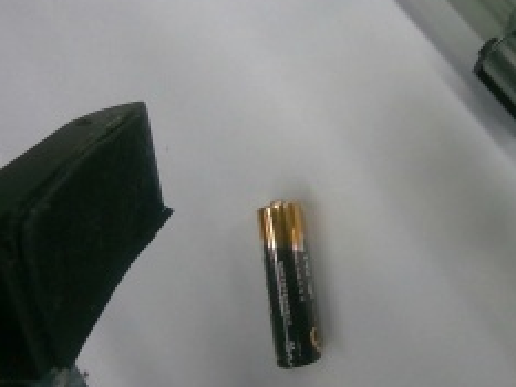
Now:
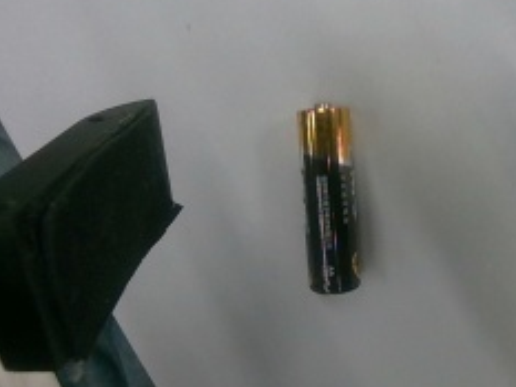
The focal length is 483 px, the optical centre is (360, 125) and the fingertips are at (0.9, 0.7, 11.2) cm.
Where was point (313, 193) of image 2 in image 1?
[273, 277]
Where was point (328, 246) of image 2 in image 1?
[289, 323]
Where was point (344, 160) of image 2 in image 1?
[298, 247]
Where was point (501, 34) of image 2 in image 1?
[418, 130]
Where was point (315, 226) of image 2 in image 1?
[276, 306]
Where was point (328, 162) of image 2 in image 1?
[284, 249]
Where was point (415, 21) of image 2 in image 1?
[348, 127]
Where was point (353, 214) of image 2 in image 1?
[308, 293]
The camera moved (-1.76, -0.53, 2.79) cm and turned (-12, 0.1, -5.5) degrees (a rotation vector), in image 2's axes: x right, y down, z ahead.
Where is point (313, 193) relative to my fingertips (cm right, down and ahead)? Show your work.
In image 1: (273, 277)
Lens distortion: small
Without the rotation = (273, 277) rotated by (12, -0.1, 5.5) degrees = (267, 163)
Disparity in x = 267 - 313 = -46 px
Pixels from centre = 267 - 360 = -93 px
Depth = (focal length · move right - pixels from centre · move ahead) / disparity = (483 · (-1.76) - (-93) · 2.79) / (-46) = (-850.08 - (-259.47)) / (-46) = -590.61 / (-46) = 12.8 cm
Right of the camera = (x - centre x) · depth / focal length = (313 - 360) · 12.8 / 483 = -1.2 cm
Down from the camera = (y - centre y) · depth / focal length = (193 - 125) · 12.8 / 483 = 1.8 cm
From the fingertips = (right, down, depth) - fingertips = (-1.2, 1.8, 12.8) - (0.9, 0.7, 11.2) = (-2.1, 1.1, 1.6) cm
Is that point where the fingertips would close? maybe
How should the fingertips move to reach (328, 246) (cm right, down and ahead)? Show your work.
In image 1: (289, 323)
Lens distortion: small
Without the rotation = (289, 323) rotated by (12, -0.1, 5.5) degrees = (279, 206)
Disparity in x = 279 - 328 = -49 px
Pixels from centre = 279 - 360 = -81 px
Depth = (focal length · move right - pixels from centre · move ahead) / disparity = (483 · (-1.76) - (-81) · 2.79) / (-49) = (-850.08 - (-225.99)) / (-49) = -624.09 / (-49) = 12.7 cm
Right of the camera = (x - centre x) · depth / focal length = (328 - 360) · 12.7 / 483 = -0.8 cm
Down from the camera = (y - centre y) · depth / focal length = (246 - 125) · 12.7 / 483 = 3.2 cm
From the fingertips = (right, down, depth) - fingertips = (-0.8, 3.2, 12.7) - (0.9, 0.7, 11.2) = (-1.7, 2.5, 1.5) cm
Is that point where the fingertips would close? no
